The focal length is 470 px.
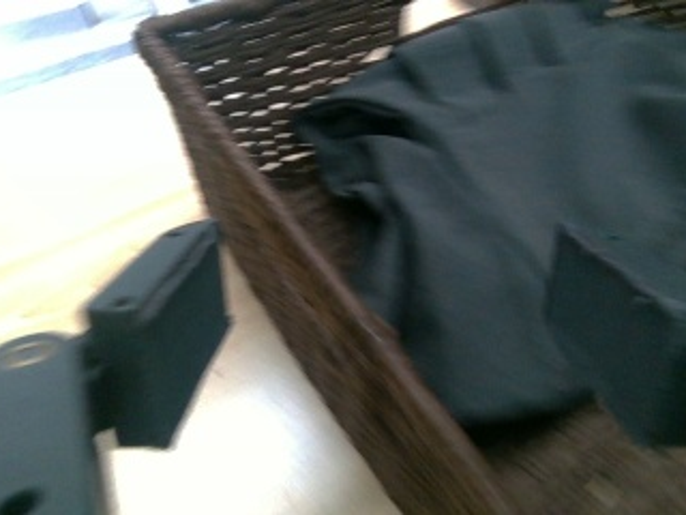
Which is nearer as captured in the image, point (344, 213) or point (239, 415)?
point (239, 415)

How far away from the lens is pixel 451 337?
0.21 meters

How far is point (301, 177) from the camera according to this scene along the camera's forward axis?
0.31 metres

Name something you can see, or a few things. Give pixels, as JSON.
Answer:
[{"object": "basket wall", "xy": [258, 215]}, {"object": "cloth", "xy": [502, 162]}]

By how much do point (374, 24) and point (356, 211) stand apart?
0.12 m

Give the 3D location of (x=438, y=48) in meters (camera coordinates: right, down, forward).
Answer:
(0.061, -0.132, 0.292)

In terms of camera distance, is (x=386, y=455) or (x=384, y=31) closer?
(x=386, y=455)

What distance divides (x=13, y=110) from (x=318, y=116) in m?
0.24

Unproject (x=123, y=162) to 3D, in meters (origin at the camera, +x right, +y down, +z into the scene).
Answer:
(-0.151, -0.066, 0.325)

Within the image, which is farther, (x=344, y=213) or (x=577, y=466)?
(x=344, y=213)

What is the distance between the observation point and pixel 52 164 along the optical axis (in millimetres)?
324

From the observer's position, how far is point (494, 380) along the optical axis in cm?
20.3

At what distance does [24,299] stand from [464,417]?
0.25 meters

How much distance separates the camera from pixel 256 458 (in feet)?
0.72

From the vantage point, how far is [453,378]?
0.672ft

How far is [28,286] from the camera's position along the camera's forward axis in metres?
0.27

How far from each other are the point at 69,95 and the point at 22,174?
0.269 feet

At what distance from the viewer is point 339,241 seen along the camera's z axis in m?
0.28
